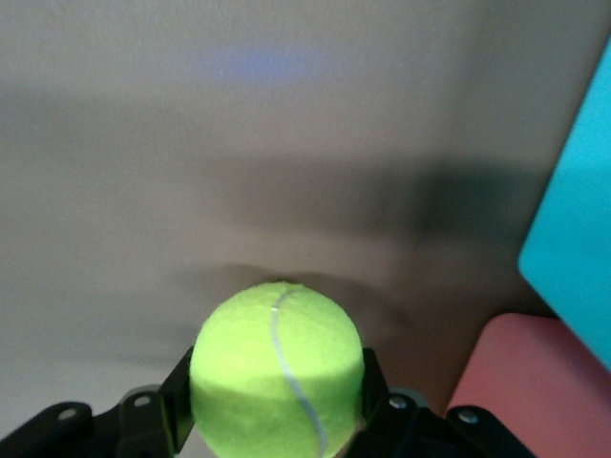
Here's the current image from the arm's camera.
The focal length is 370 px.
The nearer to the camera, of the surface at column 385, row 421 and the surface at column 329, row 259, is the surface at column 385, row 421.
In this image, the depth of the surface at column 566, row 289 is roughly 5.1in.
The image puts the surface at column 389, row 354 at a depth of 7.2in.
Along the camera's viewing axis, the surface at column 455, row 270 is 6.6in out.
